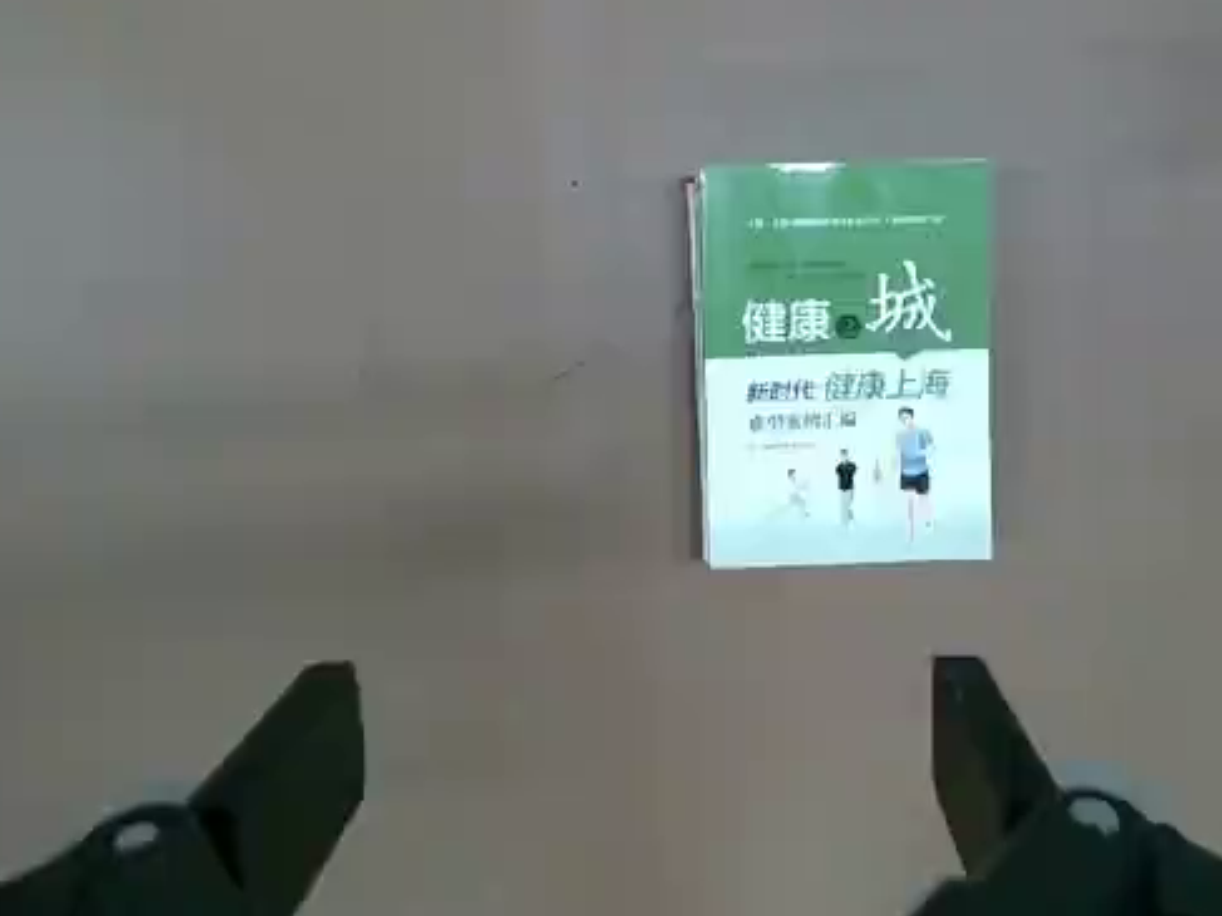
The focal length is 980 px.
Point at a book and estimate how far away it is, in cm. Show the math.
Pixel: (841, 274)
Edge pixels: (838, 164), (849, 563)
Size in the image = sqrt((849 - 838)^2 + (563 - 164)^2) = 399 px
Real size ≈ 23.7 cm
Distance = focal length * real size / size in the image = 980 * 23.7 / 399 = 58.2 cm
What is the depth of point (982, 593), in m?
0.64
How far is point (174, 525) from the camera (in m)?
0.60
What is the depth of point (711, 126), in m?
0.60
